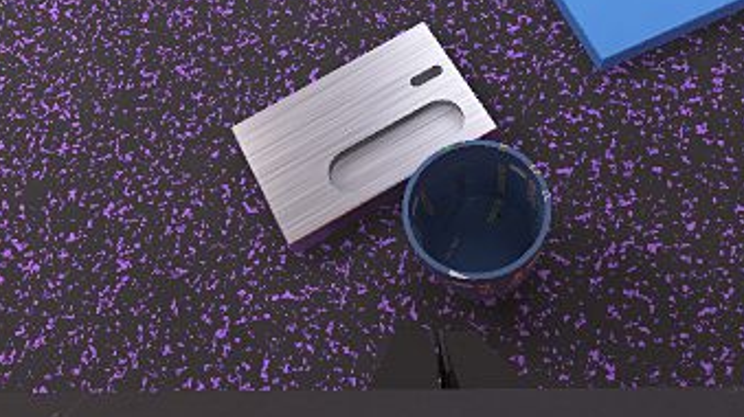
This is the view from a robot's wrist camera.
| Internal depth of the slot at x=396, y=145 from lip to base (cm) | 0.5 |
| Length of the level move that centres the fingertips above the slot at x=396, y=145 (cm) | 10.0 |
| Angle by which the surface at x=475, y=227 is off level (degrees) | 0 |
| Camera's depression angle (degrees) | 67 |
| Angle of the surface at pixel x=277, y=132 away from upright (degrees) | 90 |
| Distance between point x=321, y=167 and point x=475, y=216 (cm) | 6.5 |
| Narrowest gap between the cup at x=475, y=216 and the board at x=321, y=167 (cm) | 1.3 |
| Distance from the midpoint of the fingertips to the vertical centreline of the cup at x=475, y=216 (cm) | 5.8 |
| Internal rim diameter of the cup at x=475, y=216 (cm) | 4.5 |
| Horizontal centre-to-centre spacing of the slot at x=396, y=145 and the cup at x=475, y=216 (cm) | 5.1 |
